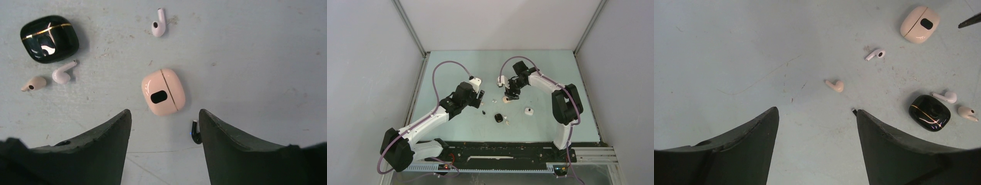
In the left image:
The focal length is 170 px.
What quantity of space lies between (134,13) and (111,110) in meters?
0.120

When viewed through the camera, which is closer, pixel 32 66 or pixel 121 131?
pixel 121 131

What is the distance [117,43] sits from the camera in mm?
194

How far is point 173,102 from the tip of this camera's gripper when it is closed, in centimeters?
4.1

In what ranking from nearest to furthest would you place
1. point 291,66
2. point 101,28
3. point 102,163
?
point 102,163, point 101,28, point 291,66

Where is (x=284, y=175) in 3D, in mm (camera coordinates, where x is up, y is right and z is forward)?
(-24, 34, 47)

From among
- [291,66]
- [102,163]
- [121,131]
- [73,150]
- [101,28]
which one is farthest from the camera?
[291,66]

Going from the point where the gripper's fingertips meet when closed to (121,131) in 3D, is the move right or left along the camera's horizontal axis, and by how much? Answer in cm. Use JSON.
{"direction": "left", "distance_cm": 3.0}

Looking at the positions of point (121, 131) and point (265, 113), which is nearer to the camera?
point (121, 131)

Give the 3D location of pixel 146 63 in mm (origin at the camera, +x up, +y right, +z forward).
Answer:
(35, -22, 200)

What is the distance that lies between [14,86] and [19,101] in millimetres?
19

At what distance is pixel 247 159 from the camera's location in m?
0.060

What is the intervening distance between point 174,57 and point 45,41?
0.451 ft

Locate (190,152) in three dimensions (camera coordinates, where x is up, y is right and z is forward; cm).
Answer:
(-8.2, 3.6, 22.9)

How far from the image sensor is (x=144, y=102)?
0.690 ft

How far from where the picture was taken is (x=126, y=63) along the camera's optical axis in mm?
199

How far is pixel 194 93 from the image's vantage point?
0.211m

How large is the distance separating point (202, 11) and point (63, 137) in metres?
0.234

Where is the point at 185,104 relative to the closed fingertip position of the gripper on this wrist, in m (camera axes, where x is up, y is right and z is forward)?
(0.004, 0.028, 0.064)

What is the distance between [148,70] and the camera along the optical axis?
202 mm

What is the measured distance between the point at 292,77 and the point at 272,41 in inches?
2.15

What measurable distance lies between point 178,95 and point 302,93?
6.75 inches

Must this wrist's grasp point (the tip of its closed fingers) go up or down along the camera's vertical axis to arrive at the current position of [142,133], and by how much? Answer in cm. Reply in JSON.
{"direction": "down", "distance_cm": 3.6}

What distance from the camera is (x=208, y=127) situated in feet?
0.381

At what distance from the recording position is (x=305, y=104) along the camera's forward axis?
8.77 inches

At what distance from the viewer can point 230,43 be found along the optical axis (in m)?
0.201

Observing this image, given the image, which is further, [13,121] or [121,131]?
[13,121]
